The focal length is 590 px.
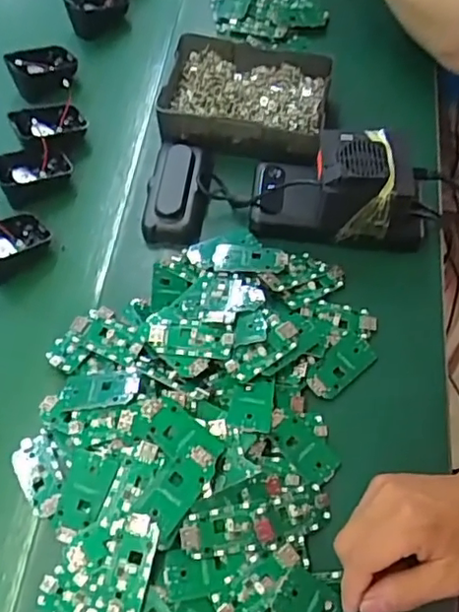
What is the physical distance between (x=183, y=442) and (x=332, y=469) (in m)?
0.115

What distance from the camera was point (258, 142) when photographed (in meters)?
0.579

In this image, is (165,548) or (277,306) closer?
(165,548)

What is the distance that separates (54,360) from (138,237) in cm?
14.3

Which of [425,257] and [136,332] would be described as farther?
[425,257]

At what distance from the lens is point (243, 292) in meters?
0.492

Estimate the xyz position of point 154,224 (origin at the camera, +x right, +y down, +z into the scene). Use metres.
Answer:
(-0.067, -0.072, 0.533)

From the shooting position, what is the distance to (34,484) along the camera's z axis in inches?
17.17

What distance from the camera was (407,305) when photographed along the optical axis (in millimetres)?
510

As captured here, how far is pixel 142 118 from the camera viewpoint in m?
0.636

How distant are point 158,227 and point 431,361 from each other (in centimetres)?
26.6

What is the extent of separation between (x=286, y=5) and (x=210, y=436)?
53.4 centimetres

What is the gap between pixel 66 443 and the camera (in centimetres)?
44.2

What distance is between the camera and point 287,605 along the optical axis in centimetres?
37.4

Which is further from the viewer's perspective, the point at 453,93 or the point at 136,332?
the point at 453,93

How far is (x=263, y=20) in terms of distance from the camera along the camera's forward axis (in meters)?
0.693

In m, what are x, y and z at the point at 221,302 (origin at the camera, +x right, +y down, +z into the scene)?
(-0.007, -0.003, 0.483)

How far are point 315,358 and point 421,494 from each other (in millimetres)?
142

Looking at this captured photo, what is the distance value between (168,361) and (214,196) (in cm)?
17.7

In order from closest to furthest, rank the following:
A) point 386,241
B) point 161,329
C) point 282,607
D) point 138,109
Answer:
1. point 282,607
2. point 161,329
3. point 386,241
4. point 138,109

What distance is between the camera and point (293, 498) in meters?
0.415

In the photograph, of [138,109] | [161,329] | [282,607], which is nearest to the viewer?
[282,607]

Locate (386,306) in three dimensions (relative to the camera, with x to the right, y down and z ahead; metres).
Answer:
(0.136, 0.000, 0.510)
